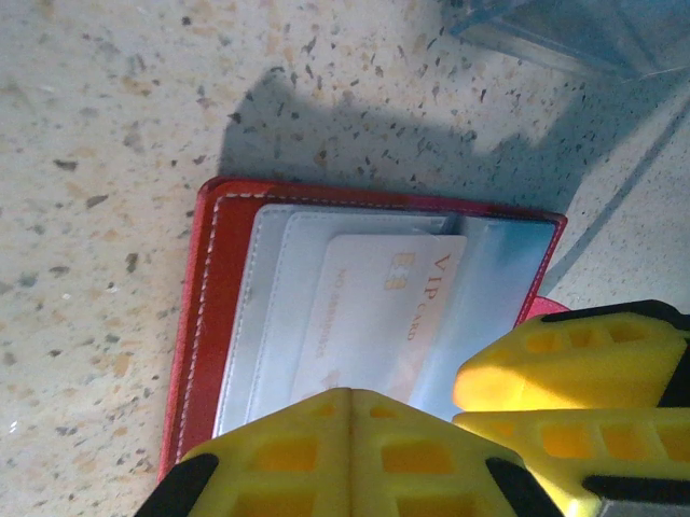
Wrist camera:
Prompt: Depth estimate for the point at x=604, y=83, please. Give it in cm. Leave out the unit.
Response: 16.0

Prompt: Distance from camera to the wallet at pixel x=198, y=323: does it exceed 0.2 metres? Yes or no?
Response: no

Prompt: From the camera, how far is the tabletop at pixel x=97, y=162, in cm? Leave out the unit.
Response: 7.3

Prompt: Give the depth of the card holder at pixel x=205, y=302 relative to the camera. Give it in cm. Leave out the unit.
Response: 9.1

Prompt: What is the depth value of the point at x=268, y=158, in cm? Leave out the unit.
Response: 9.2

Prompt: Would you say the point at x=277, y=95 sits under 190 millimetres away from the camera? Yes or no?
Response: yes

